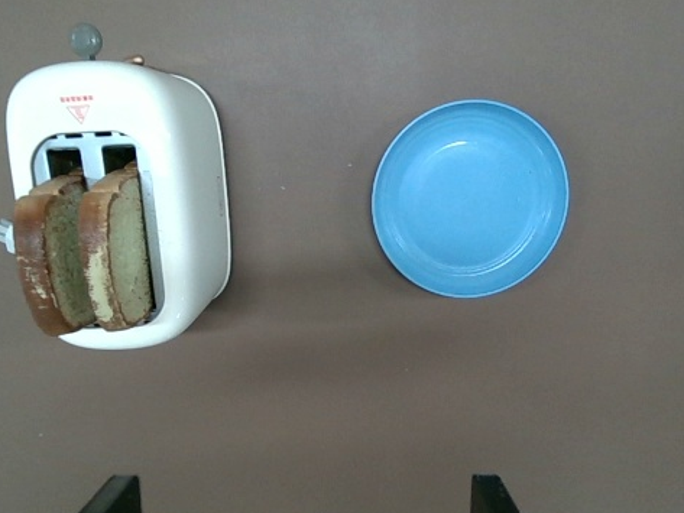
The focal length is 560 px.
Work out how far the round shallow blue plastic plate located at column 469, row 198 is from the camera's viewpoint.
0.579 meters
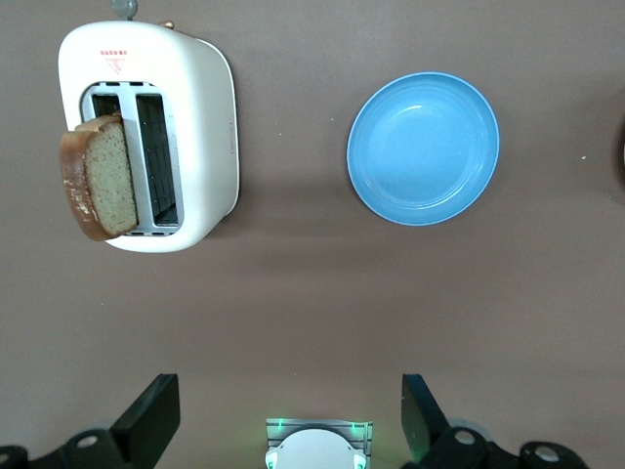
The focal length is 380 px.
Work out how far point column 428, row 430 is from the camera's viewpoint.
0.114 meters
